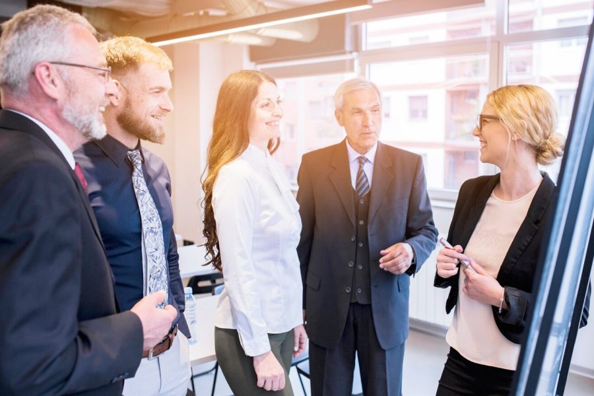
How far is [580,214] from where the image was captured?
733mm

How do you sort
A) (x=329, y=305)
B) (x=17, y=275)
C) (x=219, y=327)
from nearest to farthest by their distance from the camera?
(x=17, y=275), (x=219, y=327), (x=329, y=305)

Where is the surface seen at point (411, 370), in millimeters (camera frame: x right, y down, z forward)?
(945, 1425, 4352)

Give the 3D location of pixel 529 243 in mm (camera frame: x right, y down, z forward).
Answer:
(831, 161, 1882)

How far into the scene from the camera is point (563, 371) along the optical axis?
1.05 metres

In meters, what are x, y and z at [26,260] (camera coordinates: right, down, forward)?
(-0.53, 0.12, 1.03)

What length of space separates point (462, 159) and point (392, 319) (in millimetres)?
3107

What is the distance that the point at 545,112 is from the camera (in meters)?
1.96

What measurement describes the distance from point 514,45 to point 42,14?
4.32 m

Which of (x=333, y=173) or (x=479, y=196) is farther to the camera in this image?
(x=333, y=173)

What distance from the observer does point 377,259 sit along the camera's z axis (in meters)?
2.47

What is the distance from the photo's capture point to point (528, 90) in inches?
78.7

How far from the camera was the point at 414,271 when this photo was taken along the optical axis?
2504 millimetres

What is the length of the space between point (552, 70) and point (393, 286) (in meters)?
3.03

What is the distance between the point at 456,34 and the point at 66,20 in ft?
14.5

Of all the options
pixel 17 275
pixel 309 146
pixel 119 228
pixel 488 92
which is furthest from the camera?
pixel 309 146

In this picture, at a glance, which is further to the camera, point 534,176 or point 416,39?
point 416,39

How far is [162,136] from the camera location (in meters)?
1.91

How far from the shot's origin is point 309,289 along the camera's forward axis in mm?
2619

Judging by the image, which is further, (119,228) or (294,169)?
(294,169)

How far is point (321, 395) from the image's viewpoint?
2.59 meters

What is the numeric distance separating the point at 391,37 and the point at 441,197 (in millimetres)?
1757

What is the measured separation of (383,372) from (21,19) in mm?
2017
